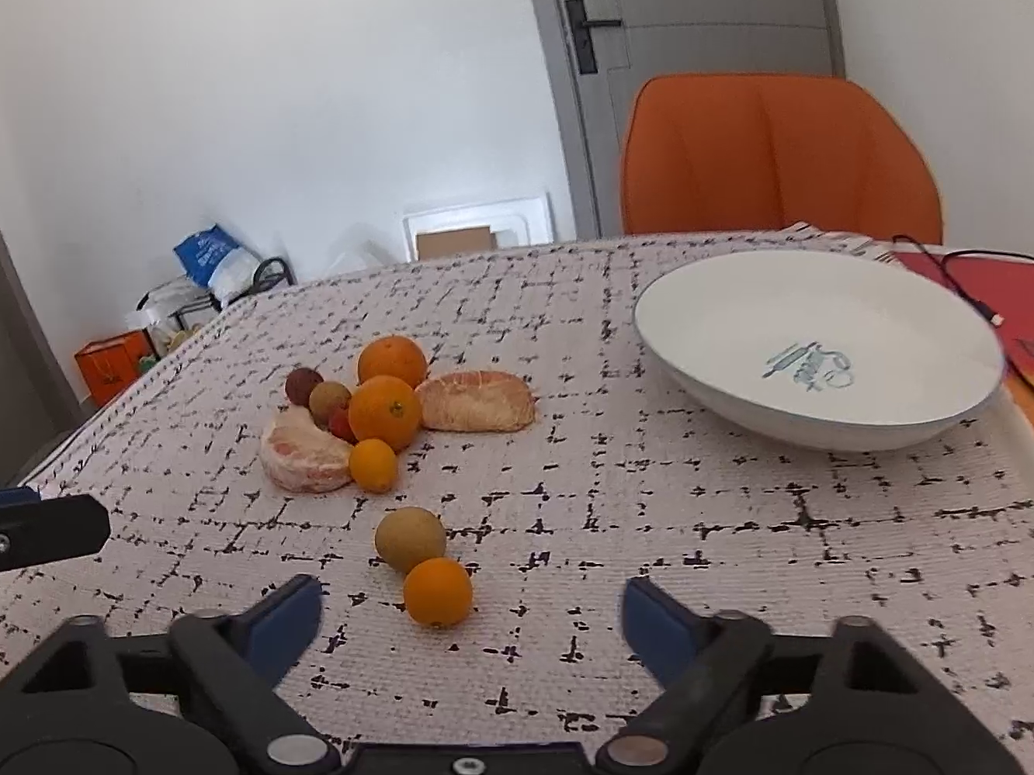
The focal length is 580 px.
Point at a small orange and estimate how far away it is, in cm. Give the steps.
Position in the image: (438, 593)
Opposite edges: (438, 557), (438, 627)
Apparent span = 627 - 557 = 70 px
True span ≈ 2.5 cm
Distance from the camera = focal length · true span / apparent span = 580 · 2.5 / 70 = 20.7 cm
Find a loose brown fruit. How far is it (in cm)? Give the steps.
Position in the image: (411, 540)
Opposite edges: (378, 553), (440, 522)
Apparent span = √((440 - 378)² + (553 - 522)²) = 69 px
True span ≈ 2.7 cm
Distance from the camera = focal length · true span / apparent span = 580 · 2.7 / 69 = 22.7 cm
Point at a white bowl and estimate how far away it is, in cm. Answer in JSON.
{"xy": [818, 344], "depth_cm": 28.8}
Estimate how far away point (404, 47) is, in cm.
142.4
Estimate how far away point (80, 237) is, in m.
2.017
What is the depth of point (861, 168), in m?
0.600
